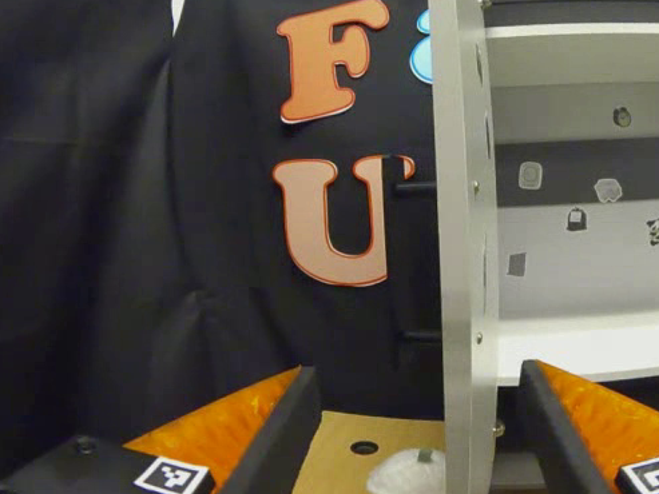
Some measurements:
So how much further back is point [353, 124] than point [608, 253], then?
A: 97.8 cm
B: 20.9 cm
C: 35.0 cm
D: 58.5 cm
B
So how much further back is point [564, 116] than point [654, 44], then?
A: 18.4 cm
B: 9.1 cm
C: 12.9 cm
A
So how much further back is point [513, 155] than point [463, 405], then?
A: 49.4 cm
B: 15.9 cm
C: 33.8 cm
D: 23.2 cm
C
Find out if point [185, 259] is farther than 200 cm from the camera
A: Yes
B: No
B
